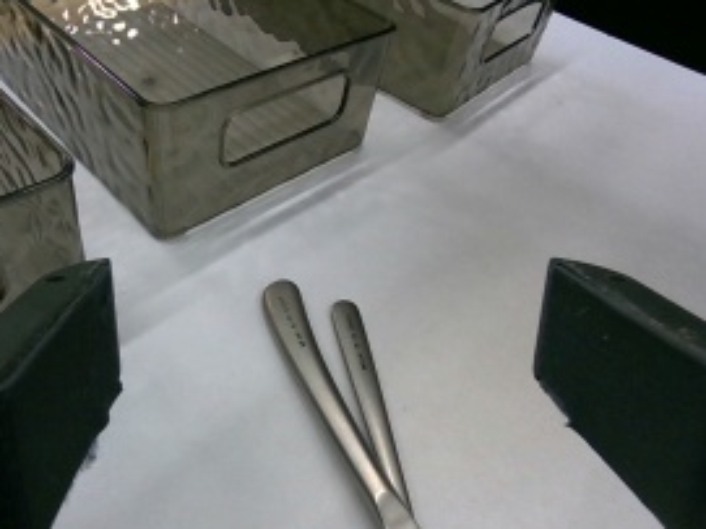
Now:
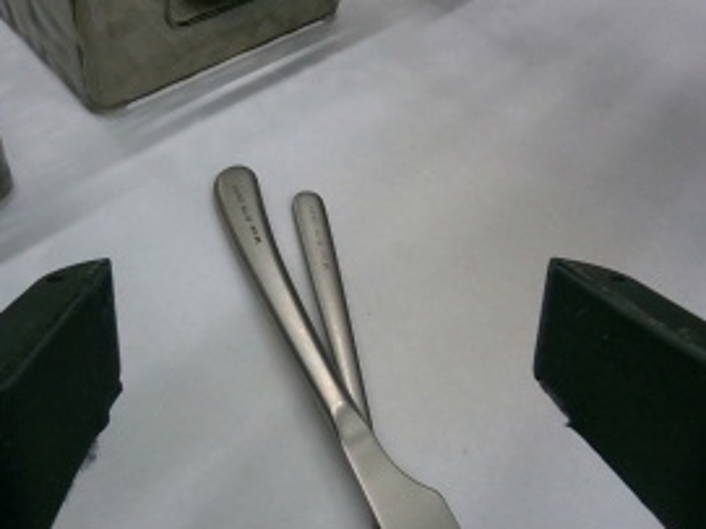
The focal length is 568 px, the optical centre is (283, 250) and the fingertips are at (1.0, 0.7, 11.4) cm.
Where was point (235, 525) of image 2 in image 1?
out of view
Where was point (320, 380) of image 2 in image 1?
[362, 468]
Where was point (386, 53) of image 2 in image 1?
[409, 175]
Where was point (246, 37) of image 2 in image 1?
[285, 169]
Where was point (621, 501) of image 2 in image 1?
out of view
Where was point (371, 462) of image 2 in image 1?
out of view
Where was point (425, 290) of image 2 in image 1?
[456, 386]
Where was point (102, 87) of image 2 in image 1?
[167, 217]
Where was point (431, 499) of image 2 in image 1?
out of view
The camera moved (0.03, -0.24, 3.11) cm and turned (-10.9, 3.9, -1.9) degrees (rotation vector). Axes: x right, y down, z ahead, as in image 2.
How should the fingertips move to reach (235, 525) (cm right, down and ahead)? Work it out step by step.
Match in image 1: out of view, so can't triangulate
Estimated depth ≈ 16.3 cm
Right of the camera = (x - centre x) · depth / focal length = (235 - 283) · 16.3 / 568 = -1.4 cm
Down from the camera = (y - centre y) · depth / focal length = (525 - 250) · 16.3 / 568 = 7.9 cm
From the fingertips = (right, down, depth) - fingertips = (-1.4, 7.9, 16.3) - (1.0, 0.7, 11.4) = (-2.4, 7.2, 4.9) cm
Between the fingers? no
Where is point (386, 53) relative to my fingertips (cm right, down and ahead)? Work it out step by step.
Match in image 1: (409, 175)
Lens distortion: small, but there's too little parallax to triangulate reliably
Estimated depth ≈ 29.4 cm
Right of the camera = (x - centre x) · depth / focal length = (386 - 283) · 29.4 / 568 = 5.3 cm
Down from the camera = (y - centre y) · depth / focal length = (53 - 250) · 29.4 / 568 = -10.2 cm
From the fingertips = (right, down, depth) - fingertips = (5.3, -10.2, 29.4) - (1.0, 0.7, 11.4) = (4.3, -10.9, 18.0) cm
Between the fingers? no
